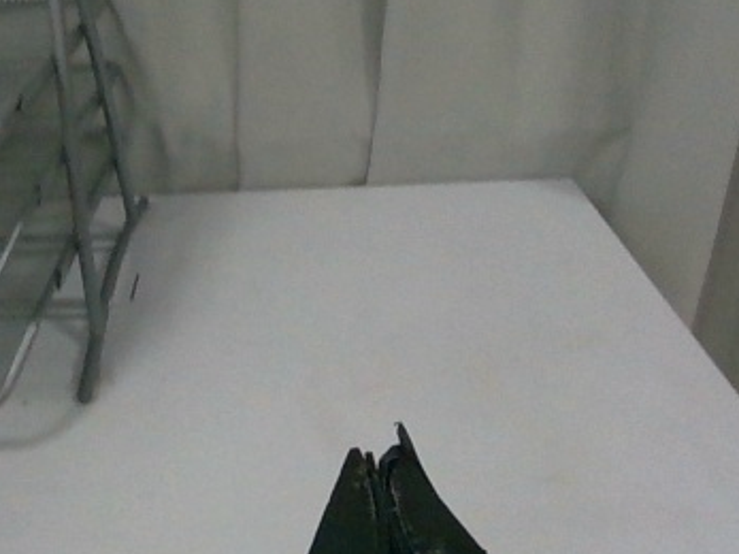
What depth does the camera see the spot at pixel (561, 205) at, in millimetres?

about 761 mm

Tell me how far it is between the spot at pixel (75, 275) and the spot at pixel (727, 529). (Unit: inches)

about 17.1 in

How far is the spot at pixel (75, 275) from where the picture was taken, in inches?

about 23.3 in

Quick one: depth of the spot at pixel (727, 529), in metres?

about 0.450 m

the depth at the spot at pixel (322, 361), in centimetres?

about 55.4 cm

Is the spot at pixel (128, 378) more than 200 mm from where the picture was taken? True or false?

true

